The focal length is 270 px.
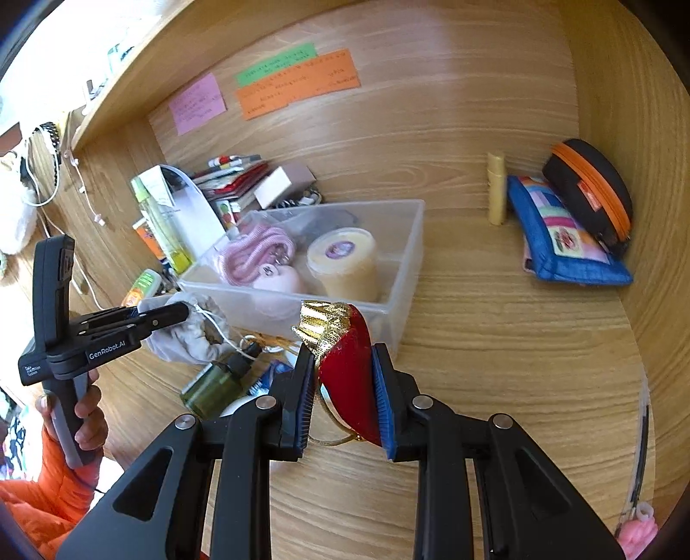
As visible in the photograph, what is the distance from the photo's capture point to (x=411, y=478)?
0.143m

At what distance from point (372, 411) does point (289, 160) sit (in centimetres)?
42.7

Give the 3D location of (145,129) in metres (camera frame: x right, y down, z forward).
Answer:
(-0.441, -0.356, 0.401)

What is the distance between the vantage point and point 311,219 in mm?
341

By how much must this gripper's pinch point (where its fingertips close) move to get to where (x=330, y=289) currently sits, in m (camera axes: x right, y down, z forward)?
(-0.011, -0.034, 0.119)

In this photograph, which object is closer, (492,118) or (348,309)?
(348,309)

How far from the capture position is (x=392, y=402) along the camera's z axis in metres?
0.075

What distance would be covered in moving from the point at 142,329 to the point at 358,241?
209 millimetres

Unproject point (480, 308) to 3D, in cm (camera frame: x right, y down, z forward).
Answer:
(13.8, 2.2, 23.6)

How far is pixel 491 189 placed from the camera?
29.5 cm

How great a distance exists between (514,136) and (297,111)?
0.325m

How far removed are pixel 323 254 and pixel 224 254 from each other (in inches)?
5.77

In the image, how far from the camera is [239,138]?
40.6 centimetres

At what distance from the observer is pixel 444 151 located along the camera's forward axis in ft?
1.071

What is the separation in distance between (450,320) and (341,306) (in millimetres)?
158

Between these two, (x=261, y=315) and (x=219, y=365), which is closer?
(x=219, y=365)

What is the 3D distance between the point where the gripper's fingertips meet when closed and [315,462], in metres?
0.106

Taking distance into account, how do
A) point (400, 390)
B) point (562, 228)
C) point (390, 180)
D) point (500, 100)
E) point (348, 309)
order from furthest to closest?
point (390, 180)
point (500, 100)
point (562, 228)
point (348, 309)
point (400, 390)

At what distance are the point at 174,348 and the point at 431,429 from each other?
22.3 cm

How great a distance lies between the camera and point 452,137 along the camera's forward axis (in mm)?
308

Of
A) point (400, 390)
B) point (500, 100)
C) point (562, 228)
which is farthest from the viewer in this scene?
point (500, 100)

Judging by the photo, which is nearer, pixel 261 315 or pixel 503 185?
pixel 261 315

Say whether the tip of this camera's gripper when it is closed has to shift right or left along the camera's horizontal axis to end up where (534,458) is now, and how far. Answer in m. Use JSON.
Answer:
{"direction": "right", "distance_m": 0.051}

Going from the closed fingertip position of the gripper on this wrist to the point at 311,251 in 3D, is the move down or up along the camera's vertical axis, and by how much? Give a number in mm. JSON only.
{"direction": "up", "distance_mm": 72}

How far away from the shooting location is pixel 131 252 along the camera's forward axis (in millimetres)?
427

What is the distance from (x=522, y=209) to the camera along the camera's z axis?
24.9 cm

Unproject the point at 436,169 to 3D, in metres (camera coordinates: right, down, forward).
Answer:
(0.142, -0.173, 0.351)
